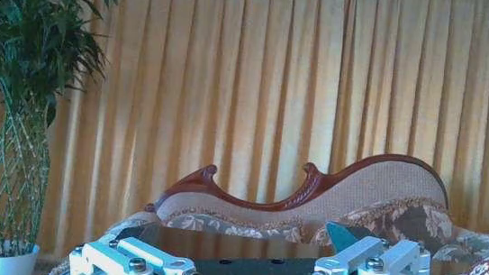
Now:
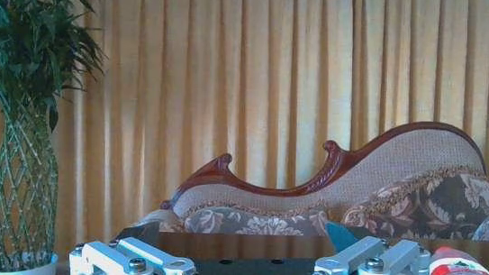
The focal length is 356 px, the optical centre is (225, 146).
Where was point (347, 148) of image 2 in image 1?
[325, 171]
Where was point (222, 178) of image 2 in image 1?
[206, 188]
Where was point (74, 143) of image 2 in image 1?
[66, 140]
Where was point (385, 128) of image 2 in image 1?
[362, 156]
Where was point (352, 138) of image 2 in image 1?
[331, 162]
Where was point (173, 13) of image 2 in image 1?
[175, 27]
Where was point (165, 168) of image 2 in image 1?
[151, 173]
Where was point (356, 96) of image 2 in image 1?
[338, 123]
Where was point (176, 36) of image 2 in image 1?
[176, 49]
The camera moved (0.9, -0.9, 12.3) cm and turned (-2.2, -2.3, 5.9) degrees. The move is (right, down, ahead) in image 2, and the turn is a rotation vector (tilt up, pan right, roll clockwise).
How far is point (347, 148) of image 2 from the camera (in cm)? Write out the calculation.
Match in image 1: (325, 171)
Lens distortion: small
With the camera's turn undone = (325, 171) rotated by (2.2, 2.3, -5.9) degrees = (342, 146)
Parallax in x = 342 - 347 = -5 px, too small to triangulate
Depth by eye ≈ 231.6 cm
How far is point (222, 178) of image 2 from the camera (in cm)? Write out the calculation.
Match in image 1: (206, 188)
Lens distortion: small
With the camera's turn undone = (206, 188) rotated by (2.2, 2.3, -5.9) degrees = (224, 175)
Parallax in y = 175 - 178 = -3 px, too small to triangulate
Depth by eye ≈ 188.1 cm
